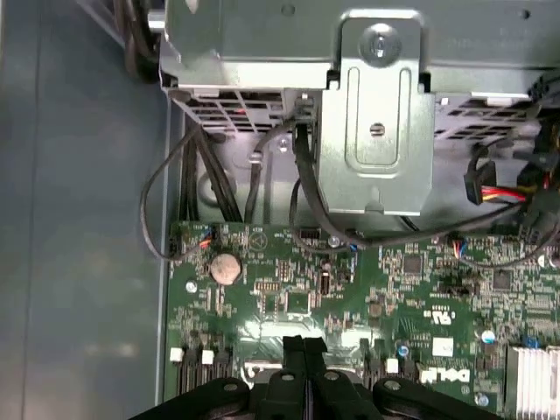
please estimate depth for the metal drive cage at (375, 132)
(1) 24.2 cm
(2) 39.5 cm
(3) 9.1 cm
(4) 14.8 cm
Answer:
(4) 14.8 cm
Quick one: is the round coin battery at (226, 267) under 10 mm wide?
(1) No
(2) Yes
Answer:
(1) No
